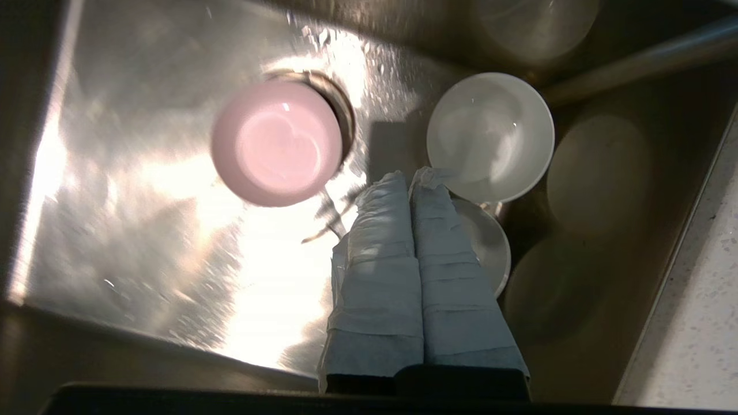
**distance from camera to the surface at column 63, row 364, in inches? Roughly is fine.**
14

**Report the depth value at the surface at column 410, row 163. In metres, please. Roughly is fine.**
0.40

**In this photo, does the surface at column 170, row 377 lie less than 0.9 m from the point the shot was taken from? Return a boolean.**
True

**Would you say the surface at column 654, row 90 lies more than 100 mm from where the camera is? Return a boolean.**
True

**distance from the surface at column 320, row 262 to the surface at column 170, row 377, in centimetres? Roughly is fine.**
19

